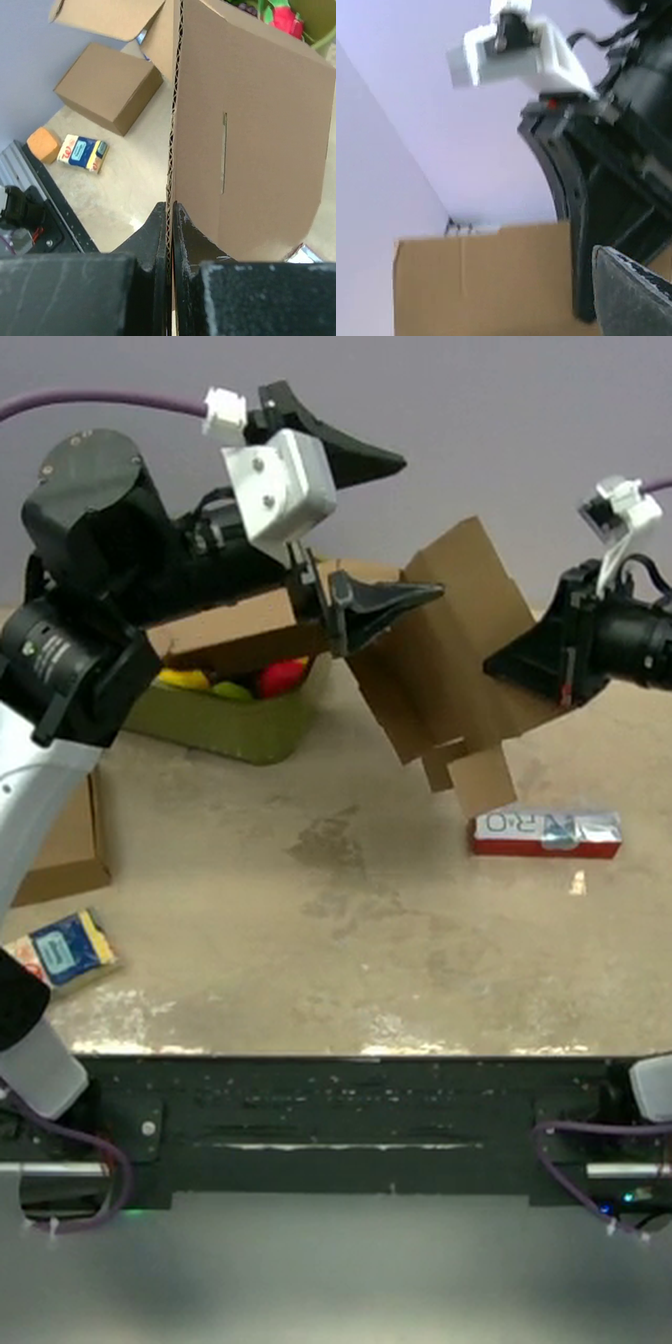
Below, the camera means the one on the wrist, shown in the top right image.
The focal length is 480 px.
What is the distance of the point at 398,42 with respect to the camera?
78.7 cm

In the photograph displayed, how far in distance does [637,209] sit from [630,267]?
0.16m

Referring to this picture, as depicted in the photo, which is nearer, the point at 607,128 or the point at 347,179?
the point at 607,128

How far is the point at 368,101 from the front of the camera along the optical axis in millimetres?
867

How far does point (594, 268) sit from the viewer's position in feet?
0.47

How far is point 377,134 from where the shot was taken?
87.8 centimetres

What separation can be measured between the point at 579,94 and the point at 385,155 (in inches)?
27.32

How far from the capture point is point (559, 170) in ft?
0.89

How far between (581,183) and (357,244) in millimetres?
630

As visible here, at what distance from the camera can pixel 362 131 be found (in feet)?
2.76

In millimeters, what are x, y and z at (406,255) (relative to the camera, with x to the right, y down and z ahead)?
(-51, 46, 249)

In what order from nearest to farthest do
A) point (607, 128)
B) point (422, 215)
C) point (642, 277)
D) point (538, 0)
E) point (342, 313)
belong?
1. point (642, 277)
2. point (607, 128)
3. point (538, 0)
4. point (342, 313)
5. point (422, 215)

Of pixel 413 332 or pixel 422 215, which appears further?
pixel 422 215

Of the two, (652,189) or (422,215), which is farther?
(422,215)

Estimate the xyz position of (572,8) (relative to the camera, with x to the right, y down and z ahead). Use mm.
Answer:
(94, -218, 667)

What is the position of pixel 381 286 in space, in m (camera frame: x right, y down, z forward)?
(-0.219, 0.212, 0.844)

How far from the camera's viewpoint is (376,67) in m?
0.83

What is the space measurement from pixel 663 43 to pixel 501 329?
0.599ft

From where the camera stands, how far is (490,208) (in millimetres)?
1021

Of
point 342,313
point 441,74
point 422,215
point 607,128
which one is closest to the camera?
point 607,128

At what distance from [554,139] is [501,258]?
7.3cm

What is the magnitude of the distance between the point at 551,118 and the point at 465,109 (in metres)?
0.60

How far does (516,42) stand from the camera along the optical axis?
0.23 meters
